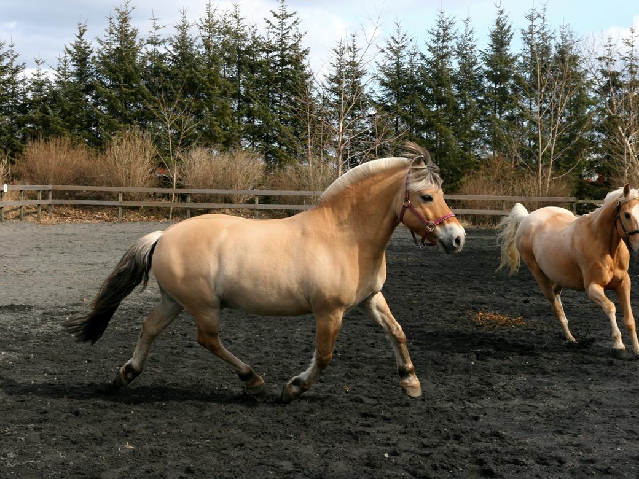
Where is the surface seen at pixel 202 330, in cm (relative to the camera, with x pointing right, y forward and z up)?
(-84, 459, -66)

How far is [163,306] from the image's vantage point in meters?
4.74

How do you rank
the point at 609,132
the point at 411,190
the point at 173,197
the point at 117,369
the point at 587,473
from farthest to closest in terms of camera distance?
1. the point at 609,132
2. the point at 173,197
3. the point at 117,369
4. the point at 411,190
5. the point at 587,473

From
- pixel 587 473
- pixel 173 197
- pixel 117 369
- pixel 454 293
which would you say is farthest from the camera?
pixel 173 197

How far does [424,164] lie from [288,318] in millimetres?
3597

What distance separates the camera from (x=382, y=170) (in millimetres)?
4595

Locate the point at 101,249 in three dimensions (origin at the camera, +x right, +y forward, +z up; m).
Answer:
(-4.70, 13.79, -0.22)

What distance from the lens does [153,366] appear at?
545 centimetres

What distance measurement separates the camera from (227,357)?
15.2ft

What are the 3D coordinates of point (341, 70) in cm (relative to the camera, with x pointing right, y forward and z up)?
(60, 1734, 461)

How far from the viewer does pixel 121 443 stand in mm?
3786

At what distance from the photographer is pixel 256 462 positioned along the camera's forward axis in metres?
3.51

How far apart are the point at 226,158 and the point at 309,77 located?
13.8 ft

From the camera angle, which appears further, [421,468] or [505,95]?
[505,95]

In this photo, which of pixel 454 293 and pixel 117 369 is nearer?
pixel 117 369

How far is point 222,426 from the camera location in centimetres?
409

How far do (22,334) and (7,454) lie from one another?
10.1 feet

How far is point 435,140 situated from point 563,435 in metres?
25.1

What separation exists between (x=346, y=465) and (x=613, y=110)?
28010 millimetres

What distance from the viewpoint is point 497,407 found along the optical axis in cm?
451

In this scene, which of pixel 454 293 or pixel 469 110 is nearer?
pixel 454 293

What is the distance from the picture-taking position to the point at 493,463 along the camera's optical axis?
11.5 ft

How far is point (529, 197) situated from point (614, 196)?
1533 cm
